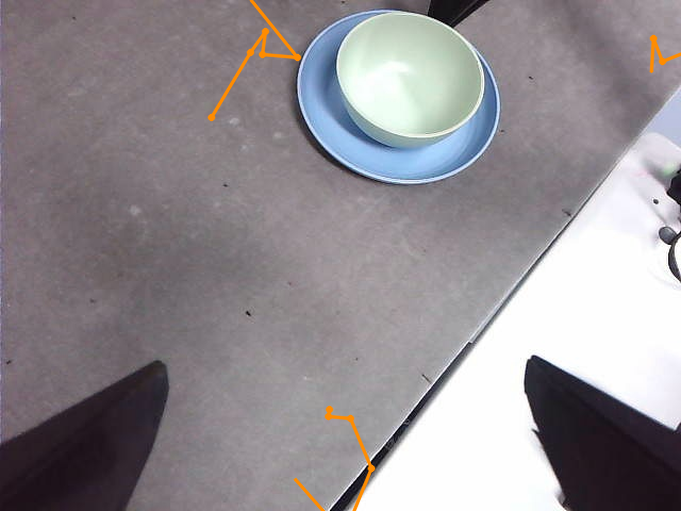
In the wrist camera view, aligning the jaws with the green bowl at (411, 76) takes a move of 63 mm right and 69 mm up.
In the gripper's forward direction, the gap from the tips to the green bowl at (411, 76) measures 425 mm.
